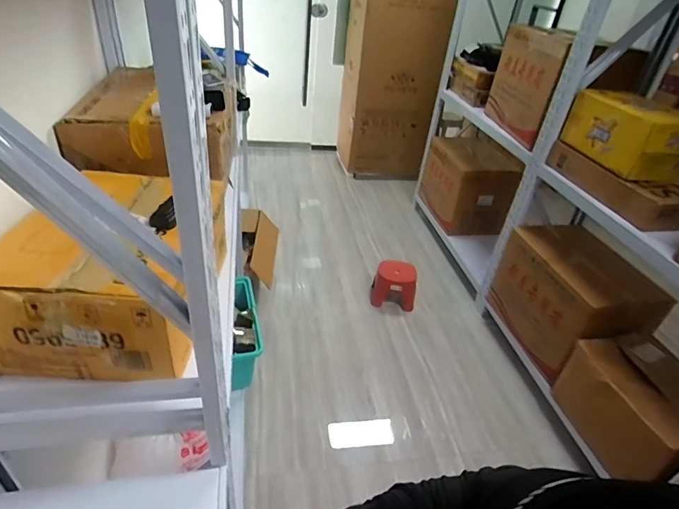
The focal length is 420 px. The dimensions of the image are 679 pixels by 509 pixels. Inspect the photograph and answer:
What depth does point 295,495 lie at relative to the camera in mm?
1590

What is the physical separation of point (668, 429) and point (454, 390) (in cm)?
84.0

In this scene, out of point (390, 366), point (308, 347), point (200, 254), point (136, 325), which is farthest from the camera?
point (308, 347)

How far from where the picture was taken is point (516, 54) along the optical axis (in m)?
2.354

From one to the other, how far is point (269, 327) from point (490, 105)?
192.5 cm

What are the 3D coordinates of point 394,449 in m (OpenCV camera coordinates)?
(0.225, 0.799, 1.738)

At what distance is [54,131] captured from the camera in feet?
3.338

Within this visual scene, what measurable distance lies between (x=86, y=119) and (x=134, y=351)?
61.8 cm

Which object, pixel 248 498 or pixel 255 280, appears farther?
pixel 255 280

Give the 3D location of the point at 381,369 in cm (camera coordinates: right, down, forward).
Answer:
(20.1, 55.7, 205.2)

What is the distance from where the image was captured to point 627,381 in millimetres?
1514

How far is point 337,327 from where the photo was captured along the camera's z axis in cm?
236.8

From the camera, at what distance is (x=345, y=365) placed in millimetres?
2168

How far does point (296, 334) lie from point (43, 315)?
1.696 metres

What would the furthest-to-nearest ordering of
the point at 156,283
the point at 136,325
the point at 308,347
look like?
the point at 308,347 > the point at 136,325 > the point at 156,283

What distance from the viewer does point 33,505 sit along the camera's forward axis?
57.1 cm

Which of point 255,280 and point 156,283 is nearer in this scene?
point 156,283

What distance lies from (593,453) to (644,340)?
1.562ft

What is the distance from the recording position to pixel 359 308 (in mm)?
2505

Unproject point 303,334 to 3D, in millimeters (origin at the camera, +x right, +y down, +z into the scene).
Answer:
(-196, 440, 2329)

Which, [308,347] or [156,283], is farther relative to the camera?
[308,347]

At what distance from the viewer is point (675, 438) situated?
4.475 ft

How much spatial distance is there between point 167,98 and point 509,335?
7.210ft
